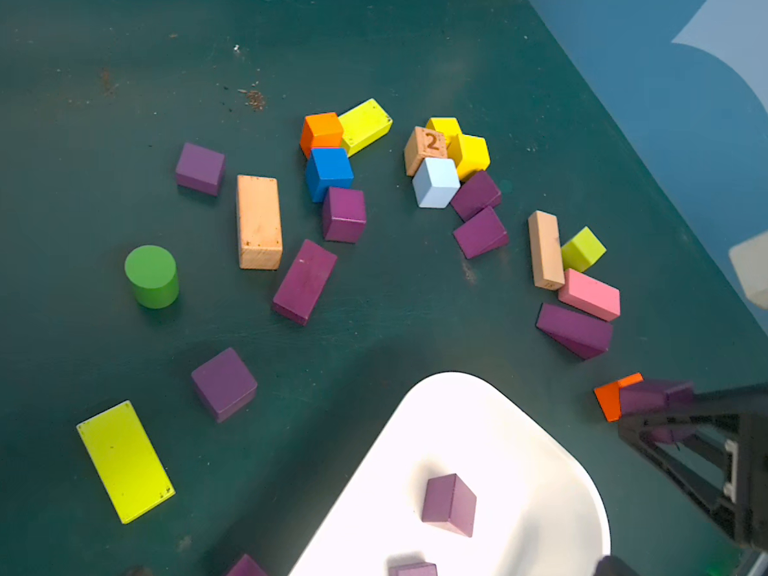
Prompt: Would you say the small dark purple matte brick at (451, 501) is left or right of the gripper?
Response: right

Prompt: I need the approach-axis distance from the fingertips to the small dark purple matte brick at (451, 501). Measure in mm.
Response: around 144 millimeters

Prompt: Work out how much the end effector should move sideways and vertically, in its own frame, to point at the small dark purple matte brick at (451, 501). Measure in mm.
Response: right: 53 millimeters; down: 142 millimeters

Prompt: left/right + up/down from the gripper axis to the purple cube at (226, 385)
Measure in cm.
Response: left: 8.8 centimeters; down: 6.4 centimeters

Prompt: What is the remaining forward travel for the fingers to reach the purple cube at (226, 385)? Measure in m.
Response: around 0.158 meters

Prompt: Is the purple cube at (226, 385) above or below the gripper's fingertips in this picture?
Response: above

